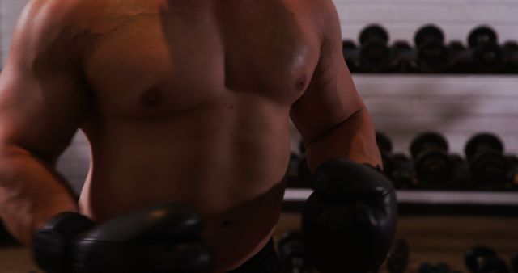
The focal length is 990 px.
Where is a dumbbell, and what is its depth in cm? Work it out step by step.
Location: (395, 163)
Edge pixels: (376, 132), (409, 187)
Apparent size = √((409 − 376)² + (187 − 132)²) = 64 px
True size ≈ 21.0 cm
Distance = focal length × true size / apparent size = 990 × 21.0 / 64 = 324.8 cm
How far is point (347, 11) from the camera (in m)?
3.873
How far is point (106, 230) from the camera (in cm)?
156.8
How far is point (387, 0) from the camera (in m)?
3.854
